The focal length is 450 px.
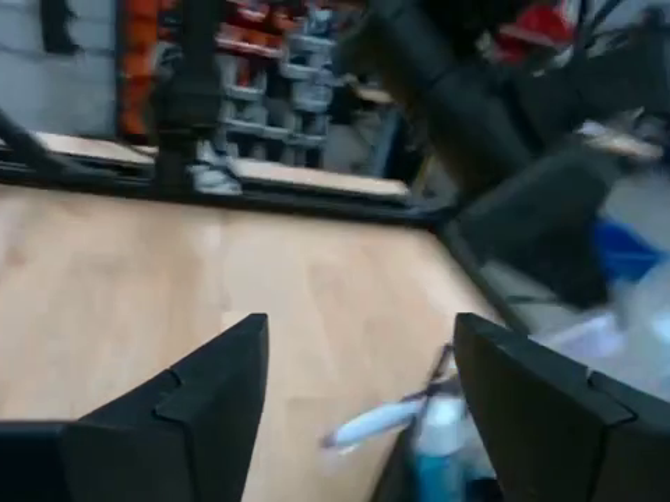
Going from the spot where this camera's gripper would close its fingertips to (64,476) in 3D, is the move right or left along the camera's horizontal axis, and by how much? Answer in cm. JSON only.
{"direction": "left", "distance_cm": 2.8}

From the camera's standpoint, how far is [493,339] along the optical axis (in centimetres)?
8.9

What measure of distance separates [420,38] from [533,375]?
19.3 cm

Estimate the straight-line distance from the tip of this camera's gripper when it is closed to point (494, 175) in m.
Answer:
0.143

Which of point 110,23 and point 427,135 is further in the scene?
point 110,23

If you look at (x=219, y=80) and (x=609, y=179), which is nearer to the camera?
(x=609, y=179)

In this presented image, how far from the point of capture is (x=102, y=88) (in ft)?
7.784

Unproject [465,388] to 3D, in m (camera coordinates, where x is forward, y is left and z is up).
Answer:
(0.100, -0.029, -0.030)

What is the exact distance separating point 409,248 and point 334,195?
135mm

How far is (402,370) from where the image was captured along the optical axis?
38.6 centimetres

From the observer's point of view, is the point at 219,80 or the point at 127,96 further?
the point at 127,96

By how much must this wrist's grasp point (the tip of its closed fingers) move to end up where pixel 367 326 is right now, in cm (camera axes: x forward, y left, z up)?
(31.6, -2.4, -5.3)

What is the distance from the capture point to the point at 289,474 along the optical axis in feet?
0.919

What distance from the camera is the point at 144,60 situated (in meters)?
2.233

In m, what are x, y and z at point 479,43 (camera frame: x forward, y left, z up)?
(0.224, -0.071, 0.102)

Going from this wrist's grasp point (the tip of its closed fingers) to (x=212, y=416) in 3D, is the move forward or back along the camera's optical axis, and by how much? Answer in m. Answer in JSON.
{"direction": "back", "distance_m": 0.044}

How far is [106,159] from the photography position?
1.865 ft

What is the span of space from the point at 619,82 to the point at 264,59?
2002mm

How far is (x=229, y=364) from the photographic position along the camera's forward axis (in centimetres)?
7.5

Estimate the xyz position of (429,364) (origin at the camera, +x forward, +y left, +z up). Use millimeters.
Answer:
(398, -82, -100)

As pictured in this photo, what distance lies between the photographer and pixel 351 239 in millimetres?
571

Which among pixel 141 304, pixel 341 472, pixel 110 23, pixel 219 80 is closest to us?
pixel 341 472

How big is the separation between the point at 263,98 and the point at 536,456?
2.171m

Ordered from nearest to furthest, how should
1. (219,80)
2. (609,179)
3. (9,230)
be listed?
(609,179), (9,230), (219,80)

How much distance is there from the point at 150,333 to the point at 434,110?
0.899 ft

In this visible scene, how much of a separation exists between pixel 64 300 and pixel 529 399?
0.388 meters

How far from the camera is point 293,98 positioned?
82.50 inches
